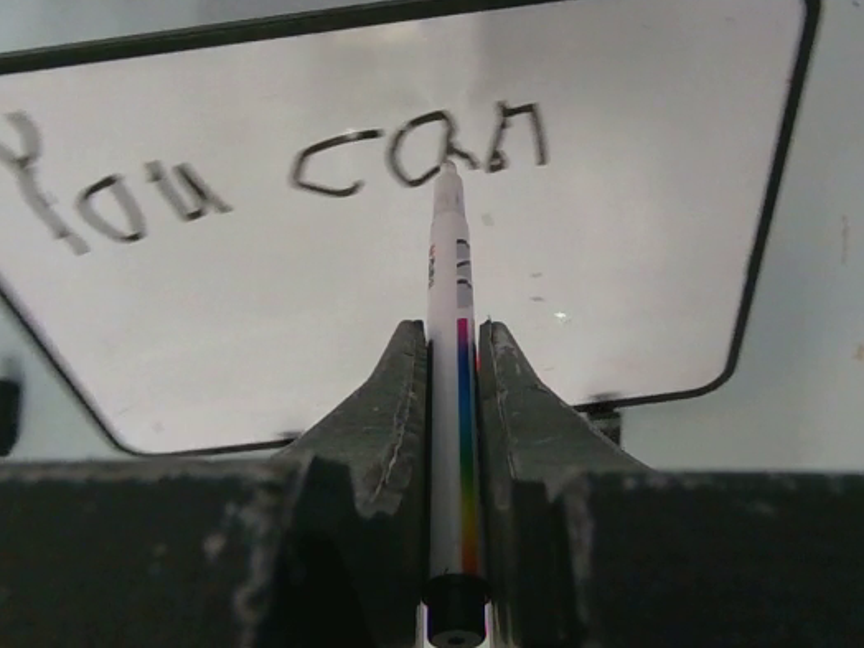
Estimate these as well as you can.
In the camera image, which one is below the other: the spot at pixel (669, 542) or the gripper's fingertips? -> the spot at pixel (669, 542)
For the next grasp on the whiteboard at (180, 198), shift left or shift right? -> left
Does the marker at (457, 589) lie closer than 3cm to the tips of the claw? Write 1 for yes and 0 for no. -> 0
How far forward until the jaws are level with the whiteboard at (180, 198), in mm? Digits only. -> 87
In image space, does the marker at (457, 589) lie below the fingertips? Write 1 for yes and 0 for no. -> 1
